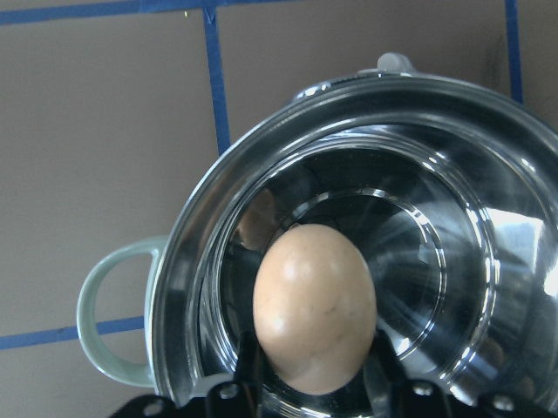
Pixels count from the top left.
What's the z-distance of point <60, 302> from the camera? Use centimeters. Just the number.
30.7
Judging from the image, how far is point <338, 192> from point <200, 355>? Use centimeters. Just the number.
14.6
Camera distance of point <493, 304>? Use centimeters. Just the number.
27.0
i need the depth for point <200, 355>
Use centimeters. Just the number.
20.6
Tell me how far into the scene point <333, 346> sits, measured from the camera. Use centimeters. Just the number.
13.8
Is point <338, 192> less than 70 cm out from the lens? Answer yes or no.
Yes
